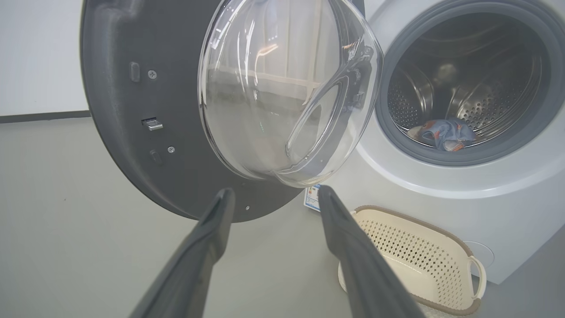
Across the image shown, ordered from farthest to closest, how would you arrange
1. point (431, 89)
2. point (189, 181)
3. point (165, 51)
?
1. point (431, 89)
2. point (189, 181)
3. point (165, 51)

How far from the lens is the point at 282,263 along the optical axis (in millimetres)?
581

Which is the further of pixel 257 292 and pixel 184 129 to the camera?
pixel 257 292

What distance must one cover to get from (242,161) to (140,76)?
5.76 inches

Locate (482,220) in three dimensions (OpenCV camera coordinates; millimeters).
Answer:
(452, 148, 472)

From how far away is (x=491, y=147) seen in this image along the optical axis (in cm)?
42.7

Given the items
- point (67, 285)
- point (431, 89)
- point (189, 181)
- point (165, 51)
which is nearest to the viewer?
point (165, 51)

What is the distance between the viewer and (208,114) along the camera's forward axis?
24.1cm

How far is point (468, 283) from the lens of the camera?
0.438 m

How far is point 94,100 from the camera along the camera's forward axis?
170 millimetres

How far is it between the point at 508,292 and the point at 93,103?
89.1cm

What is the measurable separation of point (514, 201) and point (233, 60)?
23.54 inches

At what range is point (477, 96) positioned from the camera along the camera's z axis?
0.611m

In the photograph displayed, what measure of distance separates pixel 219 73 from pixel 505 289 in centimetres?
81.9

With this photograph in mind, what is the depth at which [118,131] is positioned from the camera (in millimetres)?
186

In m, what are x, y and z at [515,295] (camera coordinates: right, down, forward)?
(0.587, 0.353, 0.503)

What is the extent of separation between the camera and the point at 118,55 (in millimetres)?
162

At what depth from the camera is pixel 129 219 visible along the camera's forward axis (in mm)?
686

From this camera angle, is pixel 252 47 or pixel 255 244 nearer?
pixel 252 47

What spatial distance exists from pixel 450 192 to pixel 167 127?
1.934ft

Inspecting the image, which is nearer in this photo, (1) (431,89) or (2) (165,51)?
(2) (165,51)

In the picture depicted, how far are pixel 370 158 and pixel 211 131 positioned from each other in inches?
17.06

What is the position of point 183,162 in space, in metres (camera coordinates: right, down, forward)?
(-0.109, 0.009, 0.240)
